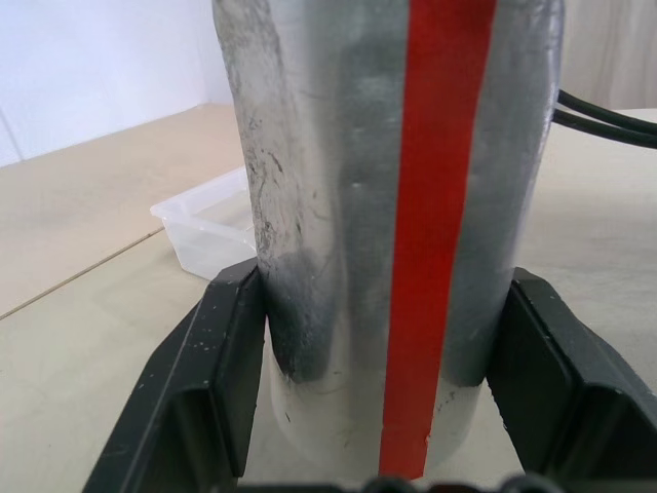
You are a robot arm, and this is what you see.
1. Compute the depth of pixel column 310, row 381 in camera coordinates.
8.2 centimeters.
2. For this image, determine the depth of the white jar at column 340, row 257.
6.5 centimeters.
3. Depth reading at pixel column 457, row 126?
5.7 centimeters.
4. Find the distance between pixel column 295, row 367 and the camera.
8.4 centimeters.
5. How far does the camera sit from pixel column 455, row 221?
6.1 centimeters.
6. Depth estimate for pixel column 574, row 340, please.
6.5 centimeters.
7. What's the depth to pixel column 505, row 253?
6.7 centimeters.
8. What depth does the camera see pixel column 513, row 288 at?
7.8 centimeters.
